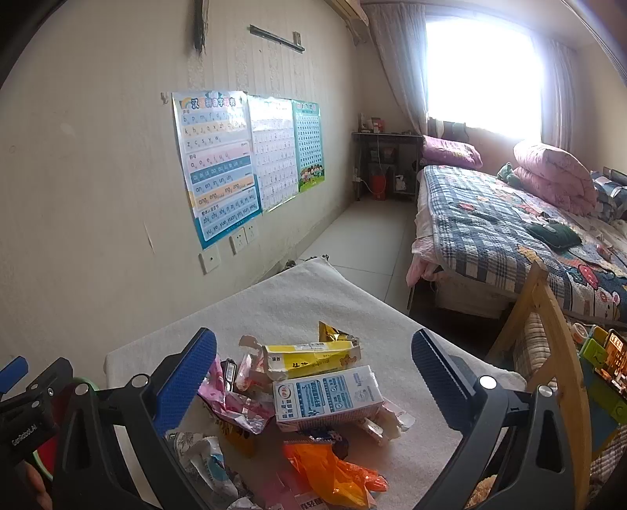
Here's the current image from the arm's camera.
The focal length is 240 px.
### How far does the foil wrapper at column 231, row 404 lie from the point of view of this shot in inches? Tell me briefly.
The camera is 9.1 inches from the foil wrapper at column 231, row 404.

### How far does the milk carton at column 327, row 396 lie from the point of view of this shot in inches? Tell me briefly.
The camera is 8.7 inches from the milk carton at column 327, row 396.

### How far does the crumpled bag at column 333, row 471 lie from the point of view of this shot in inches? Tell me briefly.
The camera is 5.9 inches from the crumpled bag at column 333, row 471.

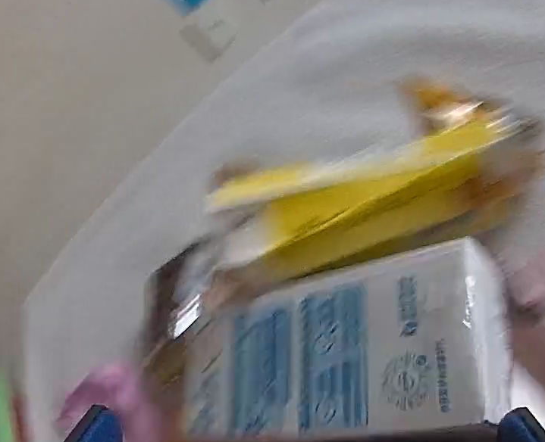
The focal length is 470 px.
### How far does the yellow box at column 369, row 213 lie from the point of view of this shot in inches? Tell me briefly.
The camera is 6.3 inches from the yellow box at column 369, row 213.

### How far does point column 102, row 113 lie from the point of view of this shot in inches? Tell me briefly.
The camera is 27.7 inches from point column 102, row 113.

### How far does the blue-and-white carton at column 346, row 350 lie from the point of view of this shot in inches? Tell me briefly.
The camera is 5.1 inches from the blue-and-white carton at column 346, row 350.

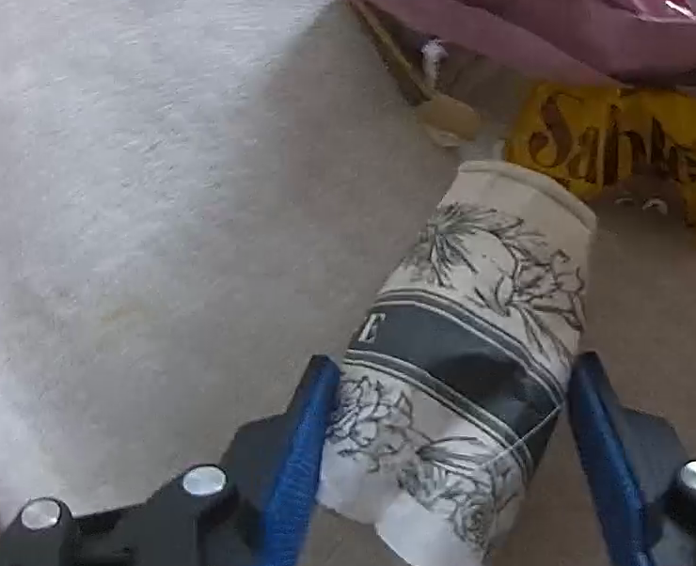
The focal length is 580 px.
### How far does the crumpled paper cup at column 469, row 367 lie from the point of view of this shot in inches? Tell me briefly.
The camera is 4.1 inches from the crumpled paper cup at column 469, row 367.

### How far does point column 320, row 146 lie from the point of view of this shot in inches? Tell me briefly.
The camera is 6.8 inches from point column 320, row 146.

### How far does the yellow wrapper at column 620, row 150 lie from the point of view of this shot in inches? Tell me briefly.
The camera is 5.3 inches from the yellow wrapper at column 620, row 150.

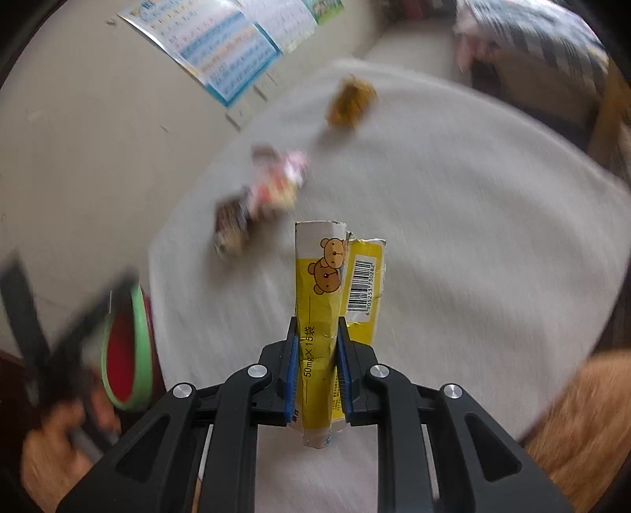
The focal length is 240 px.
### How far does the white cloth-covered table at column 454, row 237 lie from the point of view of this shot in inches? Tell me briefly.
The camera is 6.7 inches from the white cloth-covered table at column 454, row 237.

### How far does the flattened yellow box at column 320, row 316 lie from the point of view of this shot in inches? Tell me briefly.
The camera is 3.8 inches from the flattened yellow box at column 320, row 316.

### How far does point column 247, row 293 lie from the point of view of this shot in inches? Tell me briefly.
The camera is 10.0 inches from point column 247, row 293.

